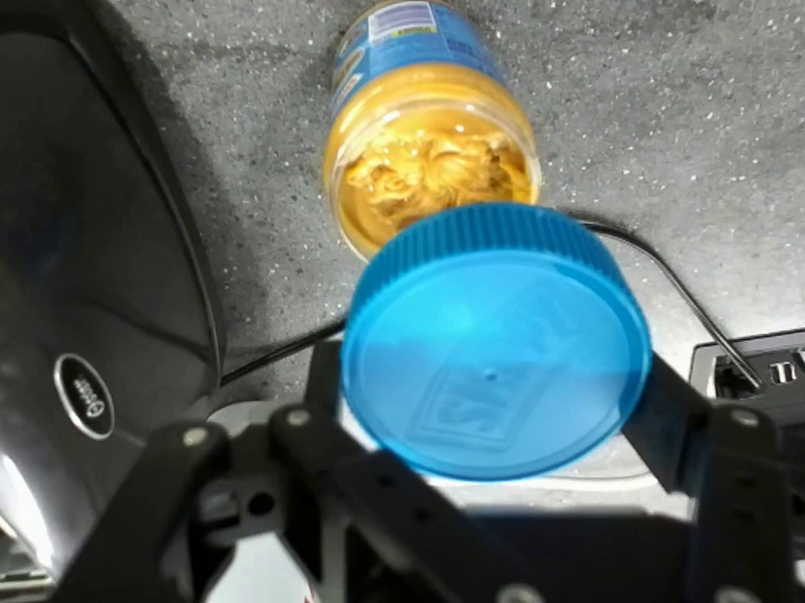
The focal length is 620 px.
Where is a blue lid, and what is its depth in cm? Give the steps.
Position in the image: (496, 346)
Endpoints: (344, 342), (650, 342)
Apparent size = 650 - 344 = 306 px
Physical size ~ 6.9 cm
Distance from the camera = focal length * physical size / apparent size = 620 * 6.9 / 306 = 14.0 cm
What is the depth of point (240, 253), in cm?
36.0
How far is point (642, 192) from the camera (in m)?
0.338
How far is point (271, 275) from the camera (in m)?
0.371
